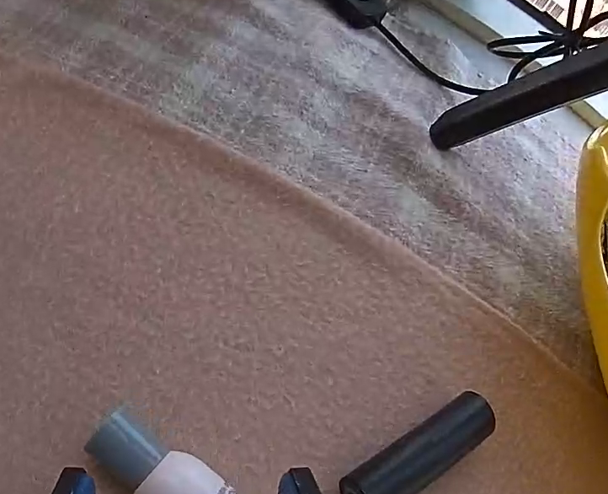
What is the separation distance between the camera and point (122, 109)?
0.17 metres

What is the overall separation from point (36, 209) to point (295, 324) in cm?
8.8

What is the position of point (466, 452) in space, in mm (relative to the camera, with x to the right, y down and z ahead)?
(52, 59, 144)

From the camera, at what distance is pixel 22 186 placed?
0.488 feet

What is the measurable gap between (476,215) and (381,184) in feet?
0.14

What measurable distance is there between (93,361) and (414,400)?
99mm

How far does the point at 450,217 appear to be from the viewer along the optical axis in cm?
20.3

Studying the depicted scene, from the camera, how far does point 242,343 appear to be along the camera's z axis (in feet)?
0.49

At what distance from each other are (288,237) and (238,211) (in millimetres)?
18

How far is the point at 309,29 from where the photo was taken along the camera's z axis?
0.765 feet

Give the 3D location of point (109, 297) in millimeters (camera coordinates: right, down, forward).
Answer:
(-55, 14, 141)

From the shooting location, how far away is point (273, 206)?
174 millimetres

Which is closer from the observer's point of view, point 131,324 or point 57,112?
point 131,324

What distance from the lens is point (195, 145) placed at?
0.577 feet

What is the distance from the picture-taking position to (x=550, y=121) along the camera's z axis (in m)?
0.27

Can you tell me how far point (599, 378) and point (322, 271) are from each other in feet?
0.44

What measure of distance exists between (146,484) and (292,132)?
0.14 m

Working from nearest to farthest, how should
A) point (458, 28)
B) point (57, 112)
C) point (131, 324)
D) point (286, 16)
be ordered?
1. point (131, 324)
2. point (57, 112)
3. point (286, 16)
4. point (458, 28)

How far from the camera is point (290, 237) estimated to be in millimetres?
171

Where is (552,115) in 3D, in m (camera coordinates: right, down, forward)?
(0.148, -0.082, 0.276)

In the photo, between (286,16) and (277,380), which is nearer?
(277,380)

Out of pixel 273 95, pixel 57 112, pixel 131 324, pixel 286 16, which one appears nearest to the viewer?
pixel 131 324

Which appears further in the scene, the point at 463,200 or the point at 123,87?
the point at 463,200
